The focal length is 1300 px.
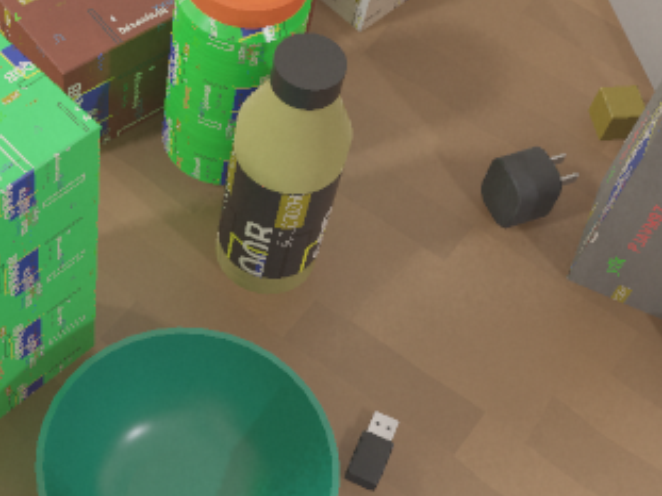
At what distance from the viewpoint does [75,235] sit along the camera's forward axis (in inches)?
19.81

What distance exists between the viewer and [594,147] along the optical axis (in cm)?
71.3

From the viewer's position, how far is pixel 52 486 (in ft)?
1.72

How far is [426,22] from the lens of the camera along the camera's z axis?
0.74 meters

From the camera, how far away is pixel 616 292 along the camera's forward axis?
65.7 centimetres

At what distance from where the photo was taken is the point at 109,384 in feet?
1.83

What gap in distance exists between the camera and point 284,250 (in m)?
0.60
